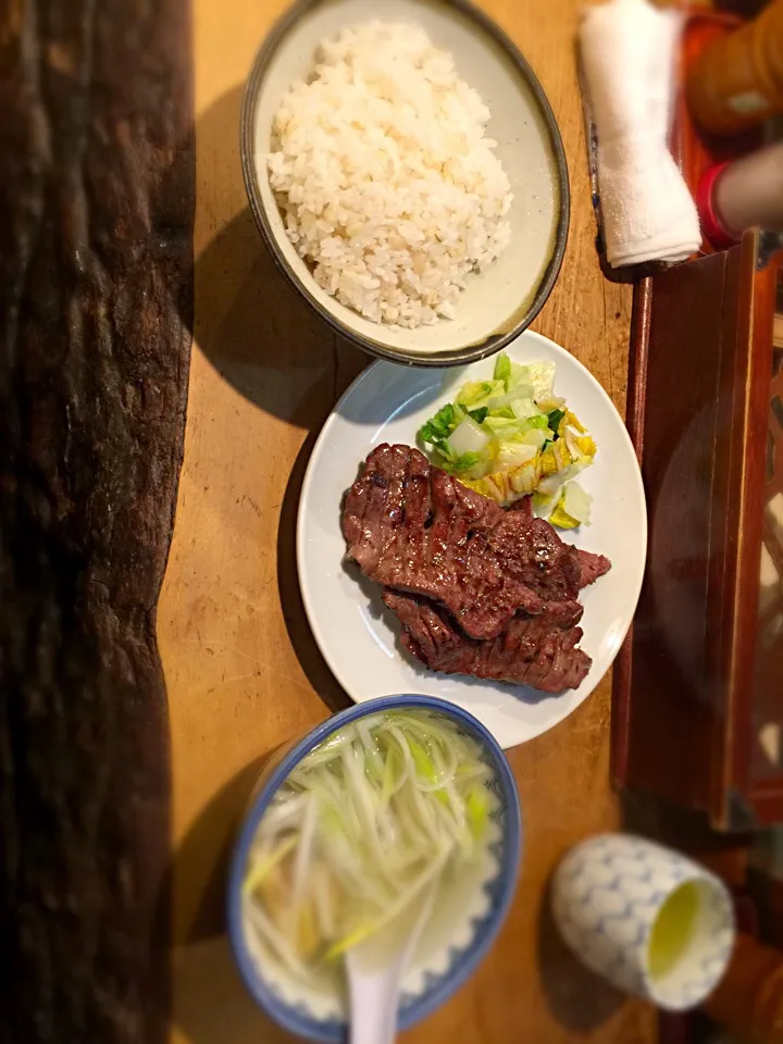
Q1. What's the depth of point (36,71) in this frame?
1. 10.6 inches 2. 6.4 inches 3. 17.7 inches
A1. 3

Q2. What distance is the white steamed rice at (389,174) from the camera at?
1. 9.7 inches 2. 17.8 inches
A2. 2

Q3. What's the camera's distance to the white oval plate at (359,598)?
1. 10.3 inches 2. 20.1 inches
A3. 2

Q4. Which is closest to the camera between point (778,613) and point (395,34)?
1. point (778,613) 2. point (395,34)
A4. 2

